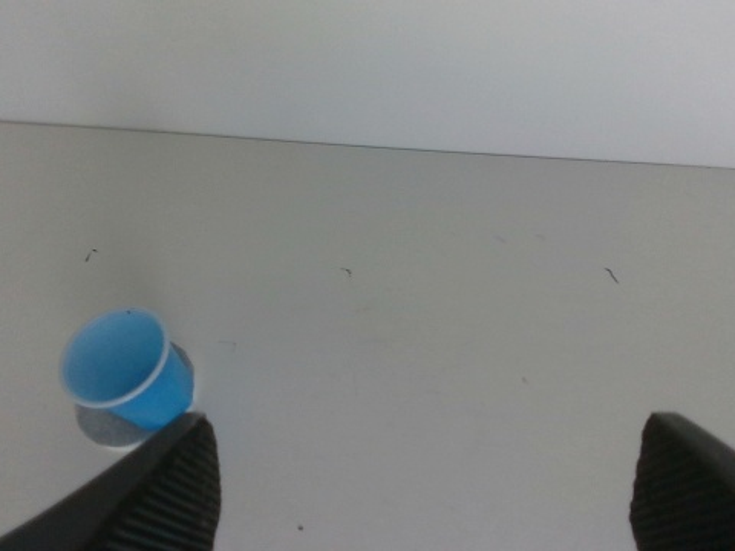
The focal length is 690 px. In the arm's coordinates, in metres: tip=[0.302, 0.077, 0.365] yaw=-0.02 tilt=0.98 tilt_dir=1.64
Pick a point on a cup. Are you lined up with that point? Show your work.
Cup: pixel (126, 365)
Spot straight below the gripper: below the image
Gap right in the image ≈ -0.233 m
Gap up in the image ≈ 0.184 m
Image right, in the arm's axes = (cos(yaw), sin(yaw)) = (cos(-0.02), sin(-0.02)) = (1.000, -0.020)
Image up, in the arm's axes = (-sin(yaw), cos(yaw)) = (0.020, 1.000)
Move = gap right · image right + gap up · image up = -0.233 · (1.000, -0.020) + 0.184 · (0.020, 1.000) = (-0.229, 0.189) m
Target = tip + move = (0.302, 0.077) + (-0.229, 0.189) = (0.073, 0.266) m
Length of the move = √((-0.229)² + 0.189²) = 0.297 m
Lined up (within 0.02 m)? 0.297 ≥ 0.02, so no
